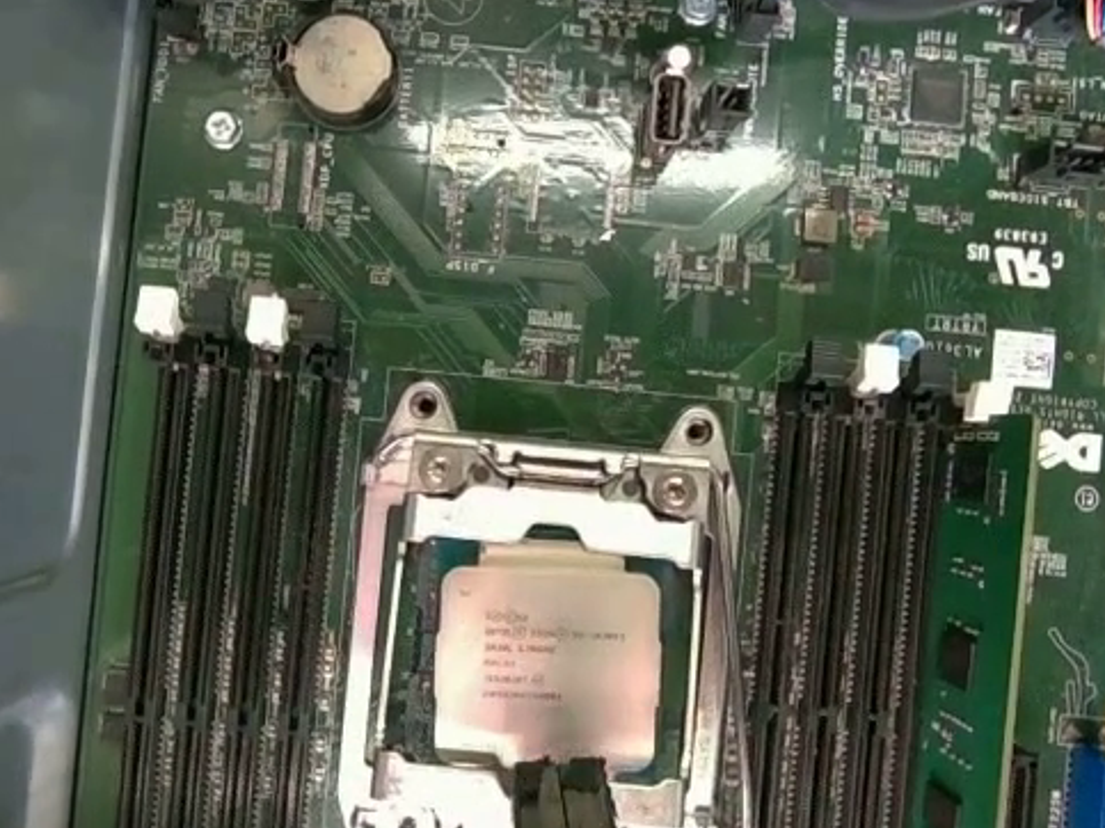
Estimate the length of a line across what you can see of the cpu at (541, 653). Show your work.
Real size: about 4.4 cm
Edges: (435, 645), (663, 663)
Size in pixels = sqrt((663 - 435)^2 + (663 - 645)^2) = 229 px
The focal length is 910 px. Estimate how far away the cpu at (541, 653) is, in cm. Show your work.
Depth = focal length * real size / size in pixels = 910 * 4.4 / 229 = 17.5 cm
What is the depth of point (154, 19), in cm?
18.4
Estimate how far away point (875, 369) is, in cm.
16.8
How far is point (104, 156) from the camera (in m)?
0.17
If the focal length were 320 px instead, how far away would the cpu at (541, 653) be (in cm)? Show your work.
Depth = focal length * real size / size in pixels = 320 * 4.4 / 229 = 6.1 cm
